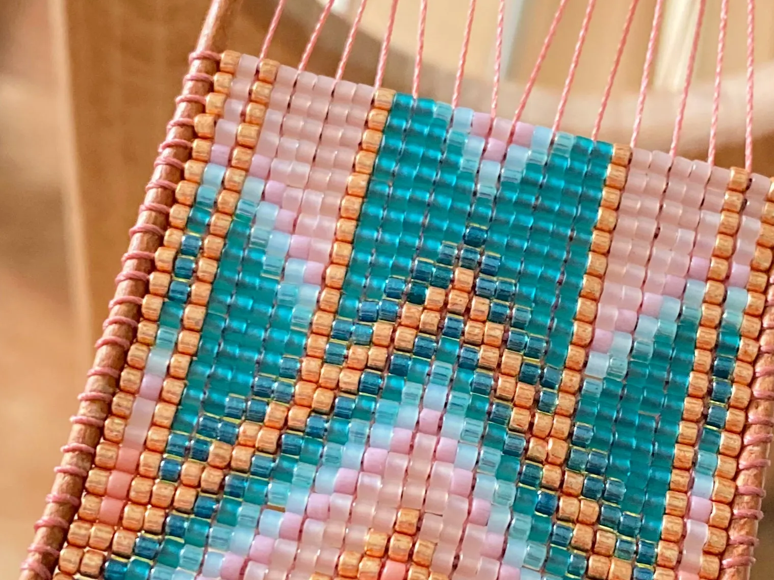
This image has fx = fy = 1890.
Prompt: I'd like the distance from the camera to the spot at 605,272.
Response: 111 mm.

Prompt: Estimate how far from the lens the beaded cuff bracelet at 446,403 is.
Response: 108 mm.

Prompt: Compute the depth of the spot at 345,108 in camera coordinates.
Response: 112 mm.

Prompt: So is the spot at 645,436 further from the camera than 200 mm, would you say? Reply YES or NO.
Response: NO.

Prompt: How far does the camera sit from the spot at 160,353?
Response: 106 mm.

